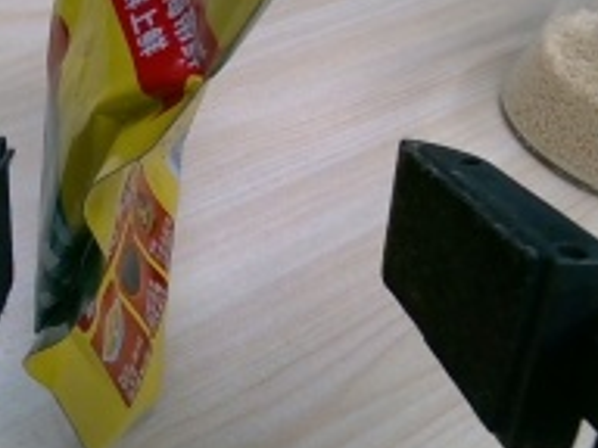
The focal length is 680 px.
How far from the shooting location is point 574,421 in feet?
0.29

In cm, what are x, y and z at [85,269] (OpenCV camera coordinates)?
(-3.0, 0.7, 9.3)

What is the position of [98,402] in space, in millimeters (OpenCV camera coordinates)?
(-41, 37, 136)

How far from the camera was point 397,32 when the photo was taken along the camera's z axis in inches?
12.23

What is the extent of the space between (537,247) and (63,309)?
61 mm

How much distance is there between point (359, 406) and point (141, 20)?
0.14 m

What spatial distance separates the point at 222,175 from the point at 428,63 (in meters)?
0.12

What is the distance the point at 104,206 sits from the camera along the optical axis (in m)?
0.08

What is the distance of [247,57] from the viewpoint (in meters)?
0.27

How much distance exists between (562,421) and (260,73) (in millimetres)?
200

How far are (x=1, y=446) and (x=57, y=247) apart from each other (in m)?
0.09

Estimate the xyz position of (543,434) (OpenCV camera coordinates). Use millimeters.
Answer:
(28, 25, 89)

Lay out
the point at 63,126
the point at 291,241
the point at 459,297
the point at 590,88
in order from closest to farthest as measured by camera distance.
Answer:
the point at 63,126
the point at 459,297
the point at 291,241
the point at 590,88

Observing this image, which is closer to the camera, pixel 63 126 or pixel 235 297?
pixel 63 126

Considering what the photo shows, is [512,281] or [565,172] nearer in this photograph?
[512,281]

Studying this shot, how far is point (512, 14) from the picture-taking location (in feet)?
1.15

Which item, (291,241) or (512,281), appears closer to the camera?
(512,281)

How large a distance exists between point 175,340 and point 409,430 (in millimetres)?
66

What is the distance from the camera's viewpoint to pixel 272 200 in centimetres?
22.6

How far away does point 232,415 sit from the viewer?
0.579ft

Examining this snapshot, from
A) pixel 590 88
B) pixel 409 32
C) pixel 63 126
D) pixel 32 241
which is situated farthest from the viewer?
pixel 409 32

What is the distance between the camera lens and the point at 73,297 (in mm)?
92

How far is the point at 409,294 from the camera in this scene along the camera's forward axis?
4.29 inches
